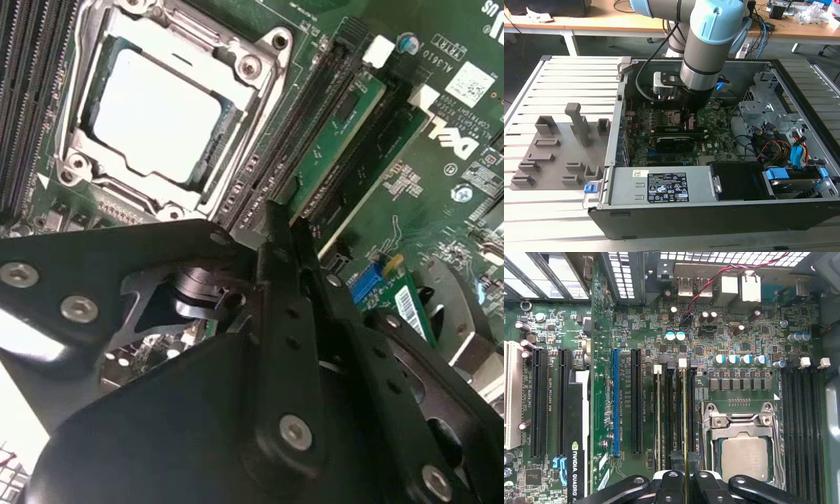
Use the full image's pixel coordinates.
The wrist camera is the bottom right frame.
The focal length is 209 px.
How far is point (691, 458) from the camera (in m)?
0.143
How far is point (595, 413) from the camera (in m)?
0.120
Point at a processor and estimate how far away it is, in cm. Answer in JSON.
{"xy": [745, 458], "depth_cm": 18.7}
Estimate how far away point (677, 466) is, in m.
0.141
